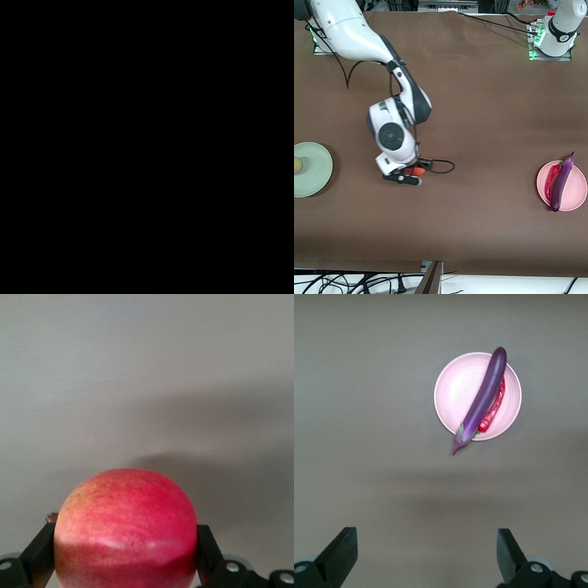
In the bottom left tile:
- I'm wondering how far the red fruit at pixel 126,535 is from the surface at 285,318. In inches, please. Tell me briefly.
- Just about 7 inches.
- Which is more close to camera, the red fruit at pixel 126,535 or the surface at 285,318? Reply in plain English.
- The red fruit at pixel 126,535, by the look of it.
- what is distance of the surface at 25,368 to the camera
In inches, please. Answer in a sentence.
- Its depth is about 8 inches.
